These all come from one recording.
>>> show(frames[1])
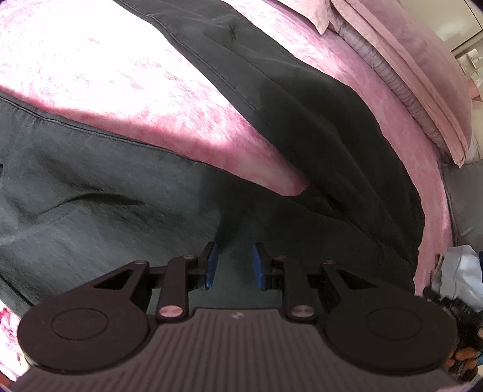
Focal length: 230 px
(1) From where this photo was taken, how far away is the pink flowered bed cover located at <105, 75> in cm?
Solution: Looks like 19.9 centimetres.
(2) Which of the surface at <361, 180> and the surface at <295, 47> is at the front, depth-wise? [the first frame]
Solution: The surface at <361, 180> is nearer.
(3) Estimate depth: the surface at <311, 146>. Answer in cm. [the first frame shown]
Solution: Looks like 26.3 centimetres.
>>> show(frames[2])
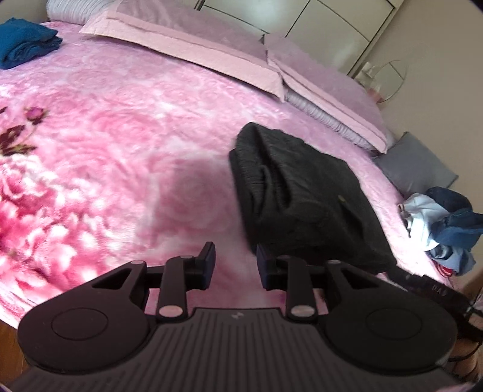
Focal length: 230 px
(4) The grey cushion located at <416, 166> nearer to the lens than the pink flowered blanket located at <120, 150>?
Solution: no
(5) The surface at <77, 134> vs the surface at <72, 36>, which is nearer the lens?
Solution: The surface at <77, 134> is in front.
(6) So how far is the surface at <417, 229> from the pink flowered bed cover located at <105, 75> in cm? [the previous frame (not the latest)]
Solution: roughly 55.6 centimetres
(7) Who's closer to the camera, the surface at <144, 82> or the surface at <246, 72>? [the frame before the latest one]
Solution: The surface at <144, 82> is closer.
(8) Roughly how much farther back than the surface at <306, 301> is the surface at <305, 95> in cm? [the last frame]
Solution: 76.5 centimetres behind.
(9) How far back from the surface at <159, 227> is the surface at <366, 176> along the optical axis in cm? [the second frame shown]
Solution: Close to 56.7 centimetres.
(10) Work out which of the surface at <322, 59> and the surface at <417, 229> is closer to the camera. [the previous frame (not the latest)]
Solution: The surface at <417, 229> is nearer.
